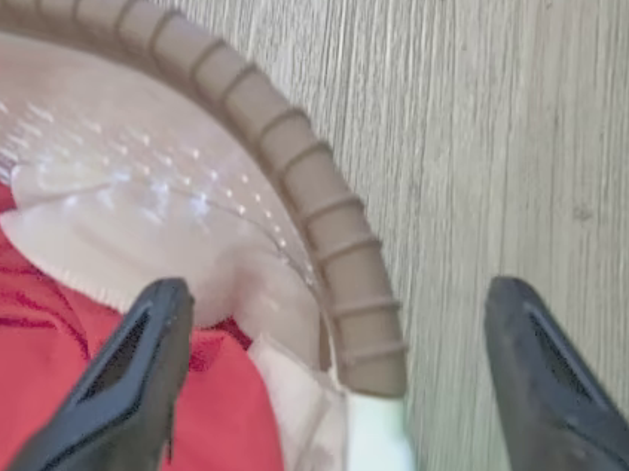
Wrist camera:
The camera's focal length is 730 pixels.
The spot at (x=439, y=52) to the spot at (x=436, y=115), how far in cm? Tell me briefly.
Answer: 2.3 cm or so.
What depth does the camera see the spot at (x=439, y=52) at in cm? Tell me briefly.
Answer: I'd estimate 25.7 cm.
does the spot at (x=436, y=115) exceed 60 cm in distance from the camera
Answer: No
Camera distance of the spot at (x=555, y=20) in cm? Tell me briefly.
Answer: That's 25.0 cm.
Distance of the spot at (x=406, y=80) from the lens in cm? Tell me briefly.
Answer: Looks like 25.9 cm.
